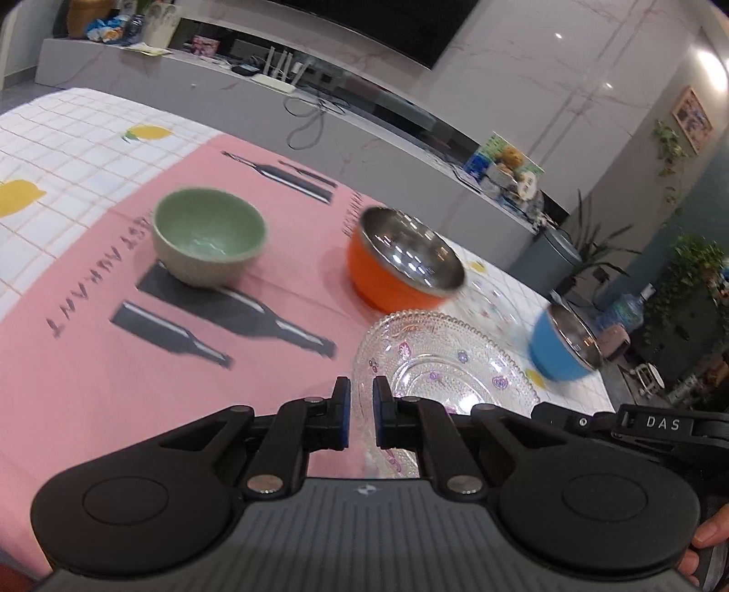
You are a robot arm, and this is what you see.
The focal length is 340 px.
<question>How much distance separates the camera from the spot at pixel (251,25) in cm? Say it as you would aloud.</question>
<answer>One hundred twenty centimetres.</answer>
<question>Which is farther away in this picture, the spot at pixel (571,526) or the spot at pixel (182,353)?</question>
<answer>The spot at pixel (182,353).</answer>
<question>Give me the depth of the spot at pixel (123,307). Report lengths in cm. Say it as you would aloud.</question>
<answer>Twenty-one centimetres.</answer>
